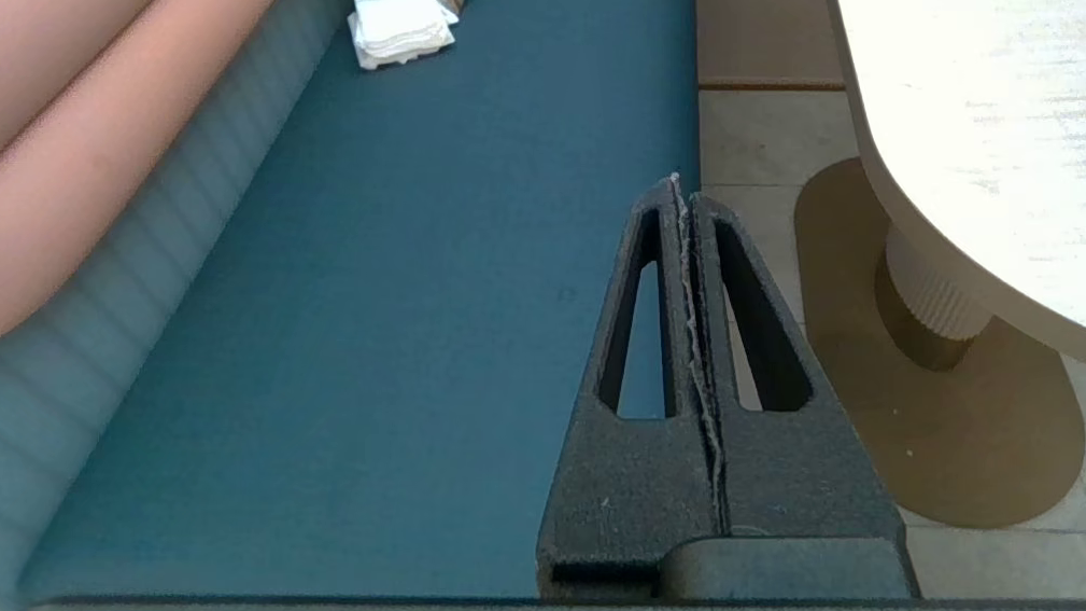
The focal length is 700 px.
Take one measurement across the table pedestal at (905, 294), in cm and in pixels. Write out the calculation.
Actual size ≈ 77.1 cm
Edge pixels: (836, 165), (1025, 519)
Size in pixels = √((1025 − 836)² + (519 − 165)²) = 401 px
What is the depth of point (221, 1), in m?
0.77
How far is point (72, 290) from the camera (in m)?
0.67
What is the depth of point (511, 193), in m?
0.85
